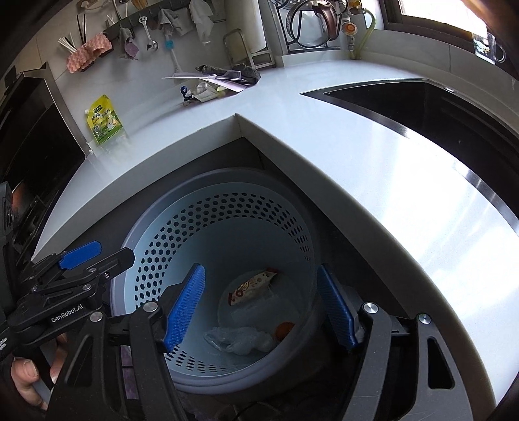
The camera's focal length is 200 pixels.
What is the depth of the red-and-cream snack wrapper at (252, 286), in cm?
41.8
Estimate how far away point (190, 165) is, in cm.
25.8
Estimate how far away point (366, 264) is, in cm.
12.5
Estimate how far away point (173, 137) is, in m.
0.24
